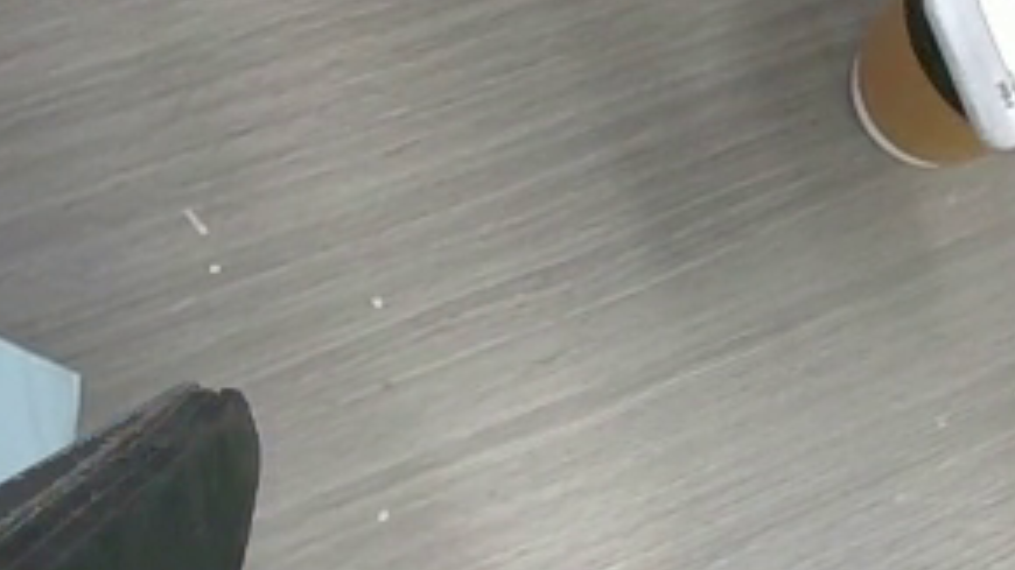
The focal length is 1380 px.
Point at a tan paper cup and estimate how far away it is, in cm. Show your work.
Pixel: (901, 113)
Opposite edges: (867, 37), (939, 165)
Size in the image = √((939 - 867)² + (165 - 37)²) = 147 px
True size ≈ 5.5 cm
Distance = focal length · true size / size in the image = 1380 · 5.5 / 147 = 51.6 cm
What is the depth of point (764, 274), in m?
0.509
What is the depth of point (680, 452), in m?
0.490
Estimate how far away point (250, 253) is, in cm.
47.3
